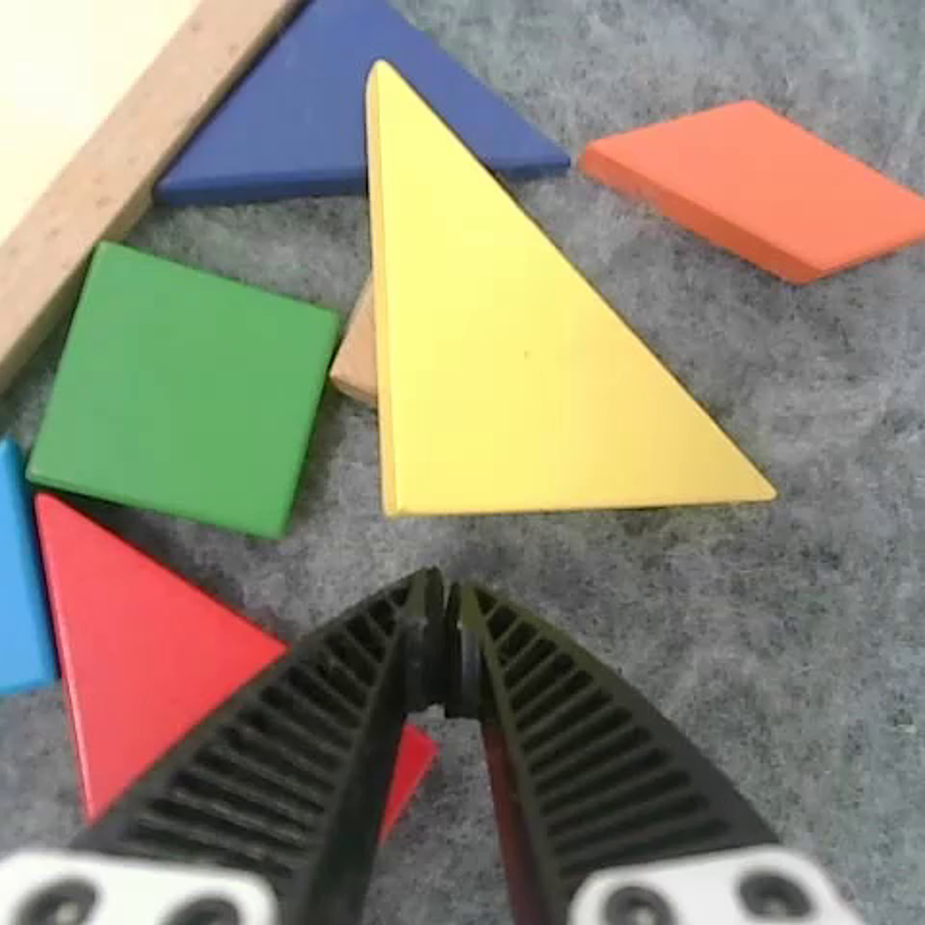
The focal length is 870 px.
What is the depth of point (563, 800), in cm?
9.0
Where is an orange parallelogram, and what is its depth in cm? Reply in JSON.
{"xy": [764, 184], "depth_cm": 15.6}
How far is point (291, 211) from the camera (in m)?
0.140
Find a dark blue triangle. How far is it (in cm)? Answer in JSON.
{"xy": [328, 116], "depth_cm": 13.6}
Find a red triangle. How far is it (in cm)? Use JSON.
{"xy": [147, 654], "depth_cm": 12.1}
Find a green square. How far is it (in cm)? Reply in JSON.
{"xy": [187, 388], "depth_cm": 12.6}
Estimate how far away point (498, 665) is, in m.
0.111
